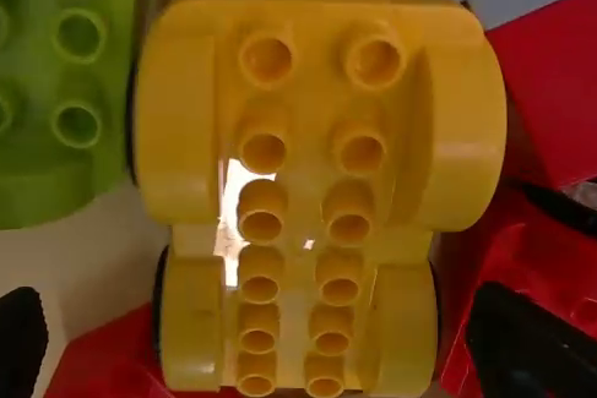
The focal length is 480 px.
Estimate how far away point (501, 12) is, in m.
0.081
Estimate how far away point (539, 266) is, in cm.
10.1
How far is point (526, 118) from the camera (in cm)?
8.2
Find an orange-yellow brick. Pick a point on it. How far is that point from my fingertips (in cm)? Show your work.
Where the fingertips would meet: pixel (258, 311), depth ≈ 9.5 cm
Orange-yellow brick: pixel (358, 96), depth ≈ 8.1 cm
Forward = object depth − fingertip depth = 8.1 − 9.5 = -1.4 cm
Right of the fingertips ≈ 1.7 cm
Down from the fingertips ≈ -4.2 cm
Straight-line distance = √(forward² + right² + down²) = √((-1.4)² + 1.7² + (-4.2)²) = 4.7 cm
